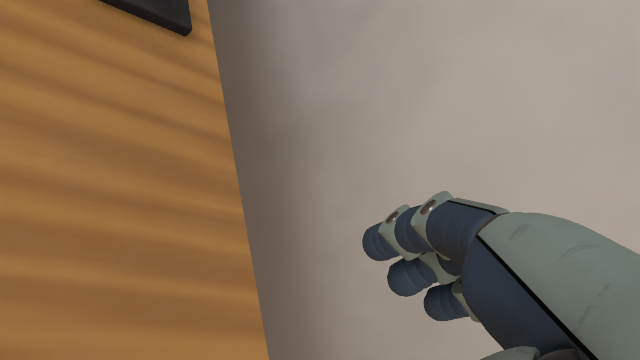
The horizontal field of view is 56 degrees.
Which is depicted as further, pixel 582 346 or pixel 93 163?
pixel 93 163

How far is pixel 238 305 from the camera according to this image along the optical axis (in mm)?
526

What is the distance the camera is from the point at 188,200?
0.542 metres

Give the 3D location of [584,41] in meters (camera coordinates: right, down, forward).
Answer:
(0.313, -0.164, 0.716)

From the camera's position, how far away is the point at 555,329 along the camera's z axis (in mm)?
81

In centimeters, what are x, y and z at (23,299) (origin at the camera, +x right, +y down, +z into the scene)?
(-19.5, 7.9, 39.8)

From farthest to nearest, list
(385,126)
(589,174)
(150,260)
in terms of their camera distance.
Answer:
1. (385,126)
2. (589,174)
3. (150,260)

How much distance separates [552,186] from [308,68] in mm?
495

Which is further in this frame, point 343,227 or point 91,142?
point 343,227

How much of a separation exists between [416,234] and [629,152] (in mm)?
585

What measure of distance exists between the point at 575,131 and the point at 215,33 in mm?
822

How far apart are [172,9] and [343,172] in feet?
1.328

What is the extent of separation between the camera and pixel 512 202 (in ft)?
2.429

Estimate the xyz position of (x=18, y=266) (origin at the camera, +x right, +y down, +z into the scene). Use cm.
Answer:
(-20.2, 5.8, 40.6)

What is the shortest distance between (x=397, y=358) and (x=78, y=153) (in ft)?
1.691

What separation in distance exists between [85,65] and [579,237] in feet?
1.674

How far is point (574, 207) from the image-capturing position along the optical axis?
2.252 feet

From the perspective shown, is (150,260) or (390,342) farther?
(390,342)

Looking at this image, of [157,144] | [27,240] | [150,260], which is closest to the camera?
[27,240]

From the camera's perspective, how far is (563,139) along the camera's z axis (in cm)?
71.1

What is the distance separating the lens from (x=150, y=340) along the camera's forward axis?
45.0 centimetres

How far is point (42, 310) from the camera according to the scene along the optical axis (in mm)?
403

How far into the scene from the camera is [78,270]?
1.428 feet
